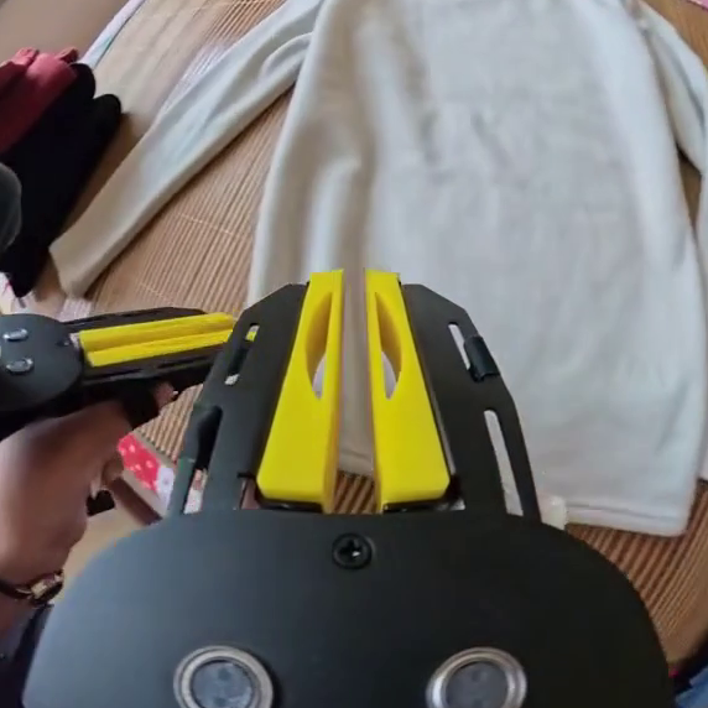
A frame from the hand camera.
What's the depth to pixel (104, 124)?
About 30.1 centimeters.
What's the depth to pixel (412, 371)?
About 8.5 centimeters.
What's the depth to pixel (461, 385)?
About 8.2 centimeters.
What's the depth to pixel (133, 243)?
About 28.5 centimeters.
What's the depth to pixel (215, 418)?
About 7.7 centimeters.
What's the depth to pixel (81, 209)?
About 32.7 centimeters.
